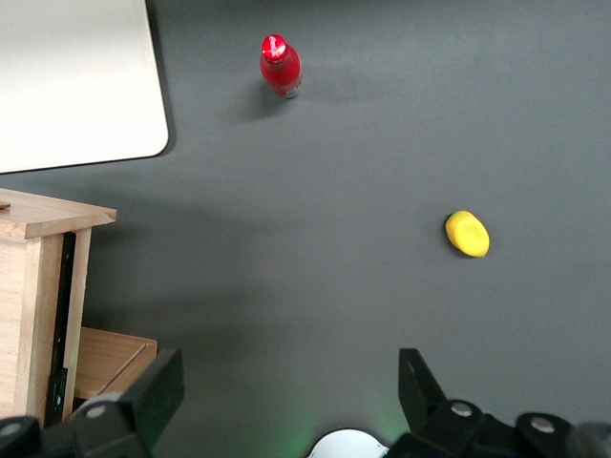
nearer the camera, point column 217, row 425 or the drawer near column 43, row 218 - the drawer near column 43, row 218
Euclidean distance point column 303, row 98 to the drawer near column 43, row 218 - 16 inches
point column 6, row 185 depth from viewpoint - 24 inches
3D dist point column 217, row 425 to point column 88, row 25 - 28 inches
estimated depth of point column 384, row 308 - 26 inches
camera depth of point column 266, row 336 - 26 inches
